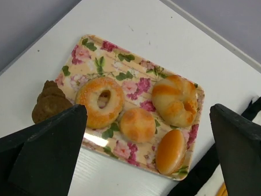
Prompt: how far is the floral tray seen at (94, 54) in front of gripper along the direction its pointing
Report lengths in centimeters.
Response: Around 25.7 centimeters.

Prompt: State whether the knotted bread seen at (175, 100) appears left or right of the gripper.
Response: Right.

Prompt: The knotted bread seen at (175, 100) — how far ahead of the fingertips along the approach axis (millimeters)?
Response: Around 171 millimeters.

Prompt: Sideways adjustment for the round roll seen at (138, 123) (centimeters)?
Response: Left 2.6 centimeters.

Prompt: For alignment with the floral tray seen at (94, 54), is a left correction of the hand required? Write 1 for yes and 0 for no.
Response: 1

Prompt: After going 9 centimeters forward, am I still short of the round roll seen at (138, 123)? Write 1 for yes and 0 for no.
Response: 1

